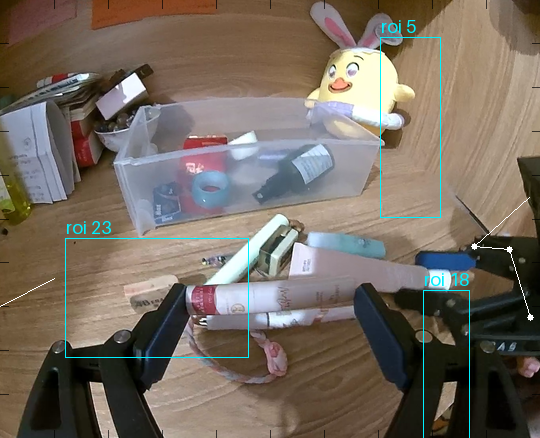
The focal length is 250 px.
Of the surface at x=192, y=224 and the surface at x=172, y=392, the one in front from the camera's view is the surface at x=172, y=392.
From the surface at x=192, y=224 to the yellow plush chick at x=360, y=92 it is 12.3 inches.
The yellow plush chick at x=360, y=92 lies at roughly 12.9 inches from the camera.
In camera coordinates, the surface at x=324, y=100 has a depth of 15.1 inches.
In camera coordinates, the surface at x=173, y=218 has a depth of 8.5 inches.
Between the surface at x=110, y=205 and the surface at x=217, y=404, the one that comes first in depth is the surface at x=217, y=404.
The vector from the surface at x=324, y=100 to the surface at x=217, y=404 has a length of 17.1 inches.
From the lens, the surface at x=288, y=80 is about 16.3 inches away.
